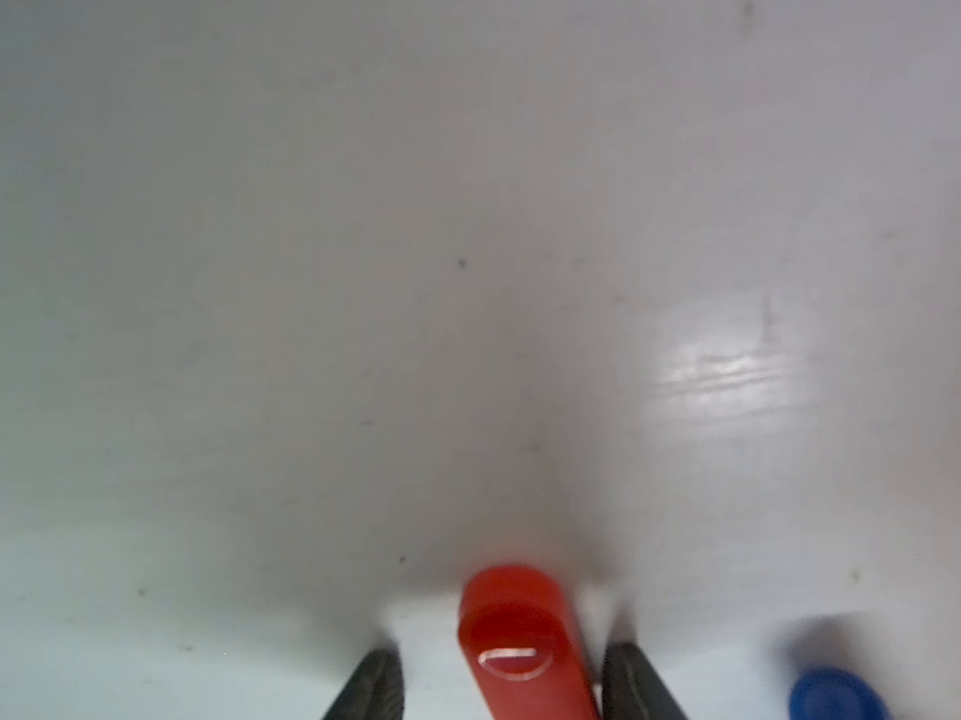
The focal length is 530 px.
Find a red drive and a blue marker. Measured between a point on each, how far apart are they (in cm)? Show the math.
Red drive: pixel (517, 632), depth ≈ 7.8 cm
Blue marker: pixel (840, 718), depth ≈ 8.6 cm
Gap in the image plane ≈ 5.5 cm
Depth gap = 8.6 - 7.8 = 0.8 cm
Distance = √(gap in the image plane² + depth gap²) = √(5.5² + 0.8²) = 5.6 cm
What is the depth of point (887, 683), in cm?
9.7
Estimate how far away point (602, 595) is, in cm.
8.7
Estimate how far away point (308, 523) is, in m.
0.080
